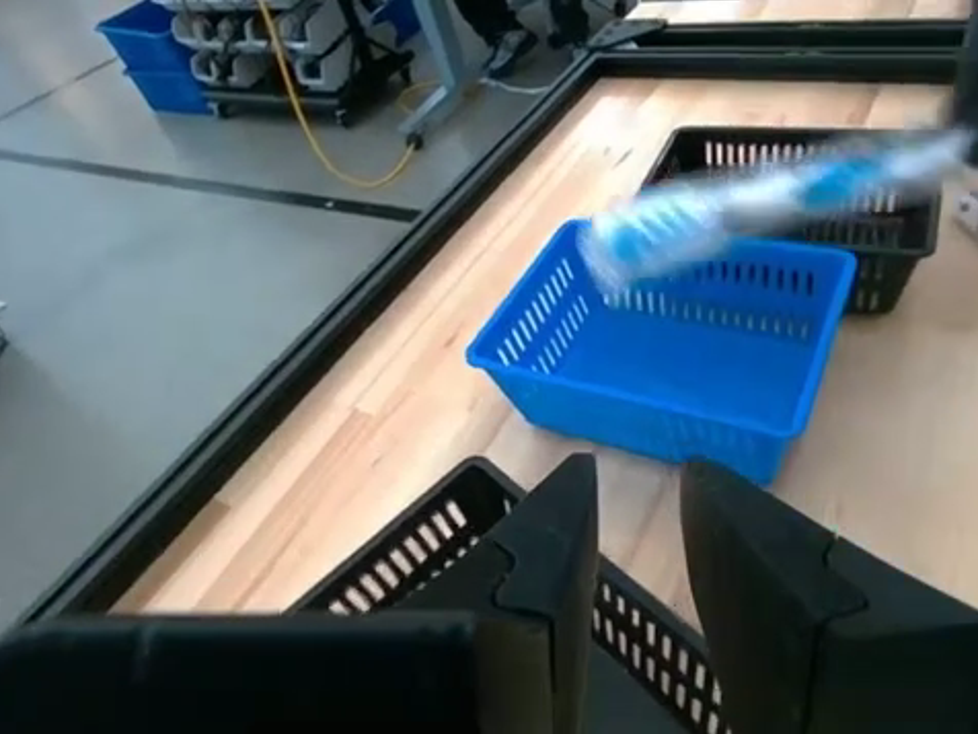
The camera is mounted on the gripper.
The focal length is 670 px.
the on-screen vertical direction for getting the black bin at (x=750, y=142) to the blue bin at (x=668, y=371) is down
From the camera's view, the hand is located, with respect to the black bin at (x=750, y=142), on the left.
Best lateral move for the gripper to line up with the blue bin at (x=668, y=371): right.
